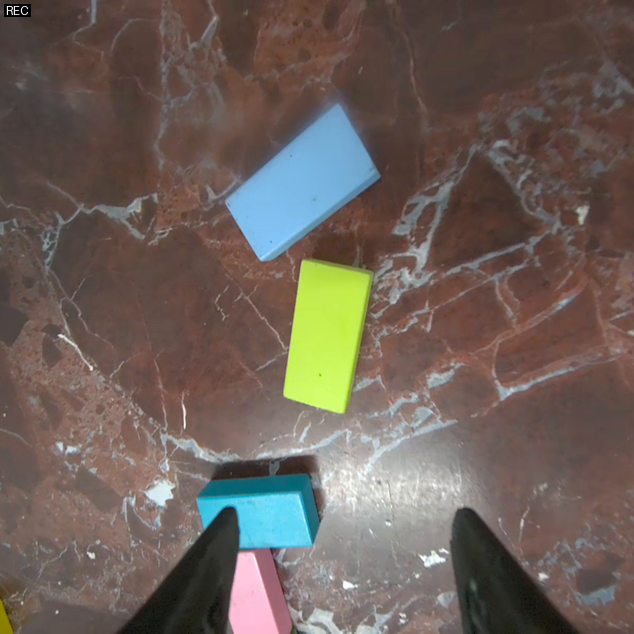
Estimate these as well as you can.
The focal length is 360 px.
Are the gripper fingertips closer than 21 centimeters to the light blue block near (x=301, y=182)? Yes.
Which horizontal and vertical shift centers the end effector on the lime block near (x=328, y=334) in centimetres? Needs 0.8 centimeters to the left and 1.2 centimeters up to point at the lime block near (x=328, y=334).
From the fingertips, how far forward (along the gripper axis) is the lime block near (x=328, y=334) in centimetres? Approximately 7.4 centimeters.
